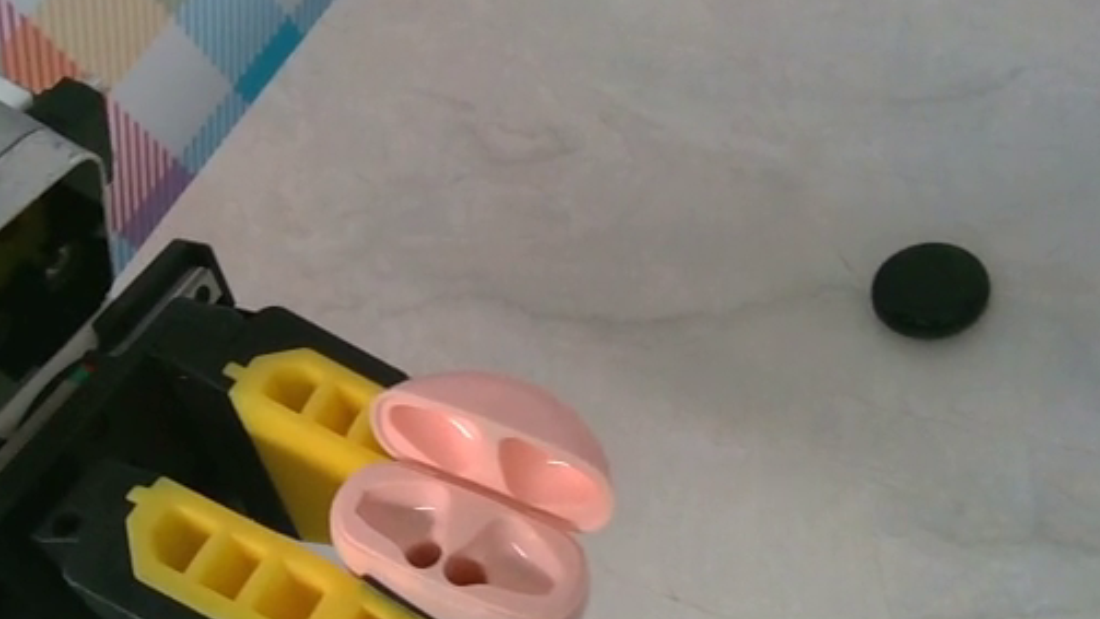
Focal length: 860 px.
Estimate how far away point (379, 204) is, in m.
0.620
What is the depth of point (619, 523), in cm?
43.5
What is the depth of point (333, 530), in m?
0.157
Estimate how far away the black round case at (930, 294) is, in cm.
42.6
